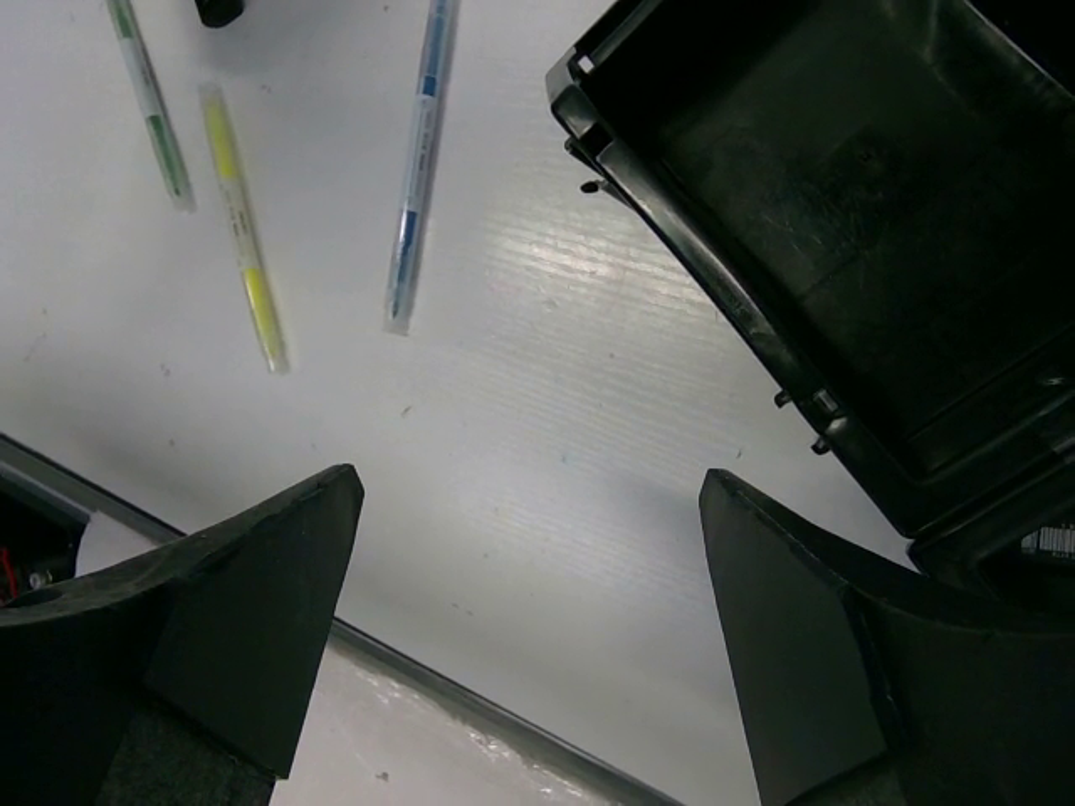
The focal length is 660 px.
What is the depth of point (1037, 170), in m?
0.194
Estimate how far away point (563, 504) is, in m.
0.265
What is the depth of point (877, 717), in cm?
6.8
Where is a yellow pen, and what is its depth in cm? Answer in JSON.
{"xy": [219, 126], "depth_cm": 33.4}
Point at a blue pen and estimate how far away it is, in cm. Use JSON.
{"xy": [400, 314], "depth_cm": 29.4}
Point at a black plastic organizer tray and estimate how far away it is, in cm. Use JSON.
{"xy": [852, 167], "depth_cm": 21.5}
